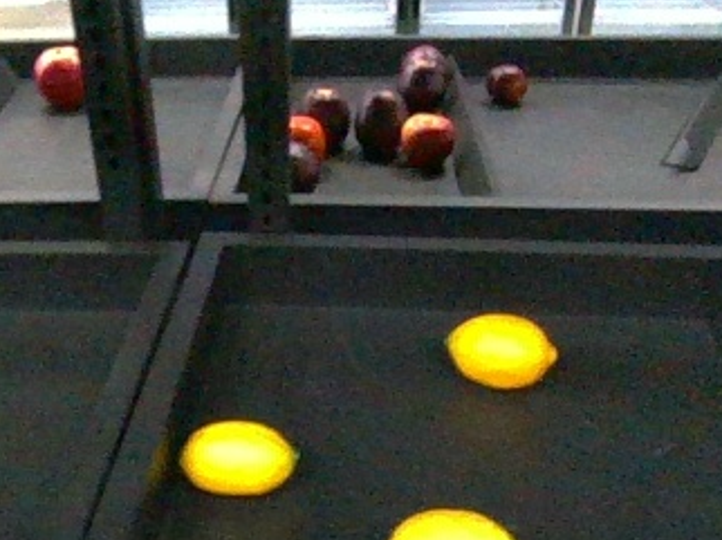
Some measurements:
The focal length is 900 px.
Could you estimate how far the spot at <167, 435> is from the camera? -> ~25.7 in
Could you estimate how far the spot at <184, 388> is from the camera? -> ~28.6 in
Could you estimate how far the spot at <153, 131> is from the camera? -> ~36.4 in
